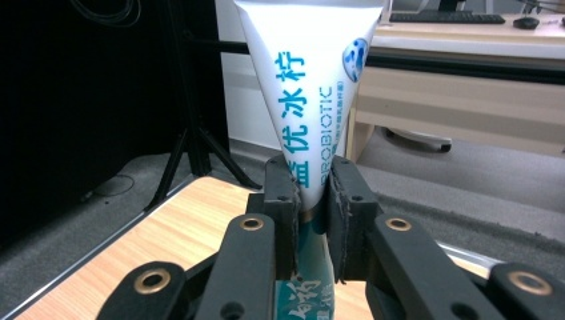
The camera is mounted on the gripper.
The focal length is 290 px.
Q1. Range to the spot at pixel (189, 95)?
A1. 4.2 feet

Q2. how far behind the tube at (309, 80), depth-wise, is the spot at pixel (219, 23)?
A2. 3.8 feet

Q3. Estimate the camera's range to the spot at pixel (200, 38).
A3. 3.9 feet

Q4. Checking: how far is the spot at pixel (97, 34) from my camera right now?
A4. 3.6 feet

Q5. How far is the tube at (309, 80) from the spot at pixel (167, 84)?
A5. 5.1 feet

